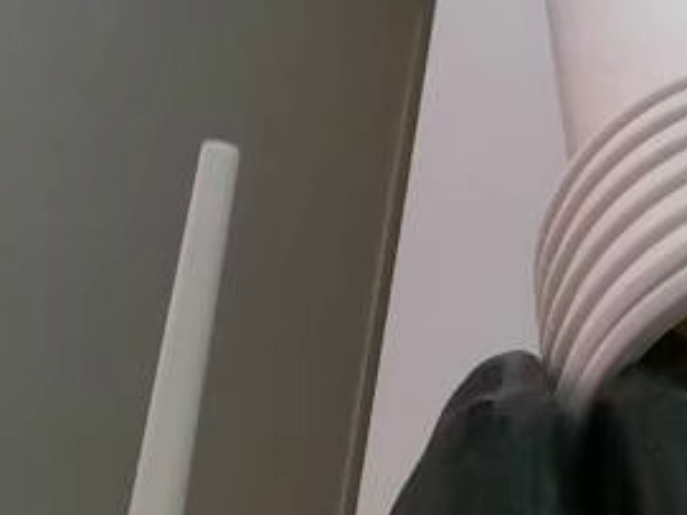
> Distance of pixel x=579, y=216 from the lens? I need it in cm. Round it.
9 centimetres
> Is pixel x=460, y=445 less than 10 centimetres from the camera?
yes
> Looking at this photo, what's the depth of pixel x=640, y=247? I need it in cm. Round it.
8 centimetres
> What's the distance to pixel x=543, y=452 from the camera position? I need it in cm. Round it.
7 centimetres
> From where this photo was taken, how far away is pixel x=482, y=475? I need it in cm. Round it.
7 centimetres
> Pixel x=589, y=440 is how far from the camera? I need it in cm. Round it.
8 centimetres
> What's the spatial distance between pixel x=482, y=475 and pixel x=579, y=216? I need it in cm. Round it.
3 centimetres
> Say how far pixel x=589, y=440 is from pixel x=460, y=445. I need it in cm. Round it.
1 centimetre
